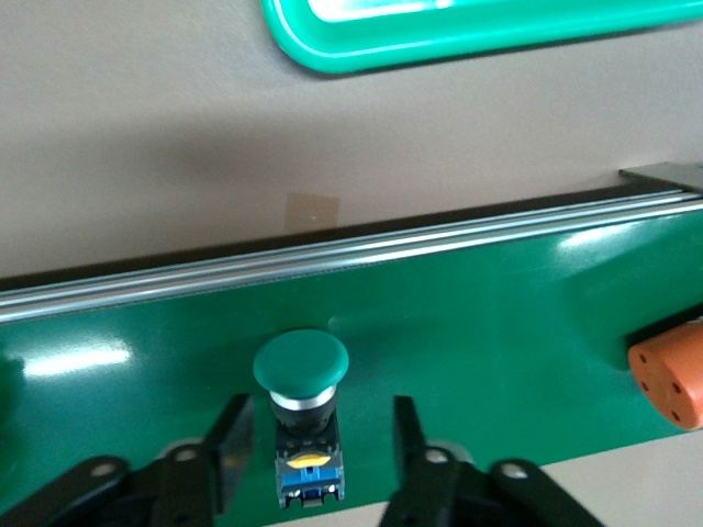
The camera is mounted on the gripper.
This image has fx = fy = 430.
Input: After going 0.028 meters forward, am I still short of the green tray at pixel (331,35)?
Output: yep
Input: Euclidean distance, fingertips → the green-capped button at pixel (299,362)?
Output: about 0.025 meters
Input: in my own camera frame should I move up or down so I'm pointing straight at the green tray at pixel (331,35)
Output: up
